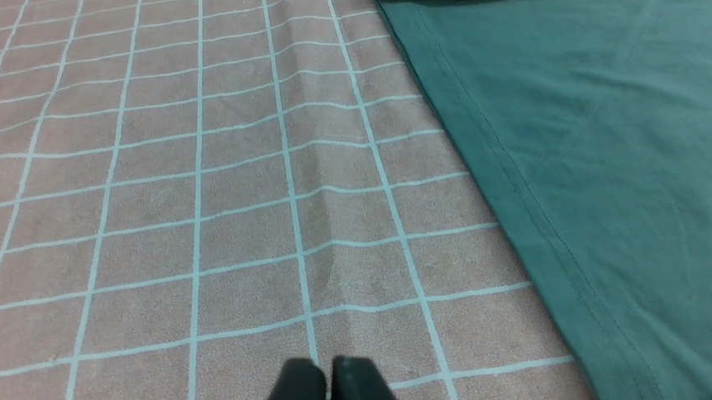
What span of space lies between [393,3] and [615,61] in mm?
161

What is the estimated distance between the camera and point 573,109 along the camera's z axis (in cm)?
40.8

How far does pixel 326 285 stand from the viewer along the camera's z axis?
32.0 centimetres

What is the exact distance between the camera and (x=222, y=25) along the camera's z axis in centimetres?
53.6

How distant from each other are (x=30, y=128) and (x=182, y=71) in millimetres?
102

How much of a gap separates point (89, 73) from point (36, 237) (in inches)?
6.67

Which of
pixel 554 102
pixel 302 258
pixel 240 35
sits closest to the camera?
pixel 302 258

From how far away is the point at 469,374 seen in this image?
27.8 centimetres

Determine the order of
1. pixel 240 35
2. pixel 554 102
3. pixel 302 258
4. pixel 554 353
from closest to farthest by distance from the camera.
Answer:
pixel 554 353 < pixel 302 258 < pixel 554 102 < pixel 240 35

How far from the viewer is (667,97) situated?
411mm

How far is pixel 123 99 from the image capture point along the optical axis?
0.466m

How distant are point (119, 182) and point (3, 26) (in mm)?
264

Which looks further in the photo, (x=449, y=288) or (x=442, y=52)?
(x=442, y=52)

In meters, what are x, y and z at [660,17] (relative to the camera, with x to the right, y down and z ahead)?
(0.185, -0.111, 0.475)

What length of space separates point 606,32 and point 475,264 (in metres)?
0.218

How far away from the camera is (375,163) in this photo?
386 mm

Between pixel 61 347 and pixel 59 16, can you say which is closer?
pixel 61 347

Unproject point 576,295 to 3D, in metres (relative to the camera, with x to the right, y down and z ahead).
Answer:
(0.088, 0.038, 0.304)

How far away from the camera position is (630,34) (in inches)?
18.28

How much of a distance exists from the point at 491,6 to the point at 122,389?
1.162ft

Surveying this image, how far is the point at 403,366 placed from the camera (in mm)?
283

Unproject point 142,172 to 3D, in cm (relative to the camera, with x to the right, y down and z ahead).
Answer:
(-11.6, -1.5, 40.1)

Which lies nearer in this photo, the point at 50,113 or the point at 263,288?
the point at 263,288
